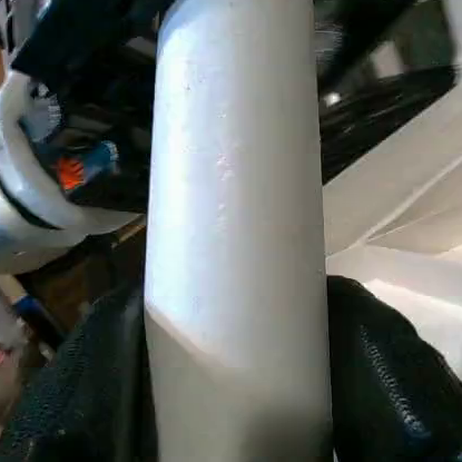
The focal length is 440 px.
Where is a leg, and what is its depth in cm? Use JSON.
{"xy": [237, 271], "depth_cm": 8.3}
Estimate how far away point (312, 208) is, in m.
0.090
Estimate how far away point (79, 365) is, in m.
0.072
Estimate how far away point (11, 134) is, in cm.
17.9
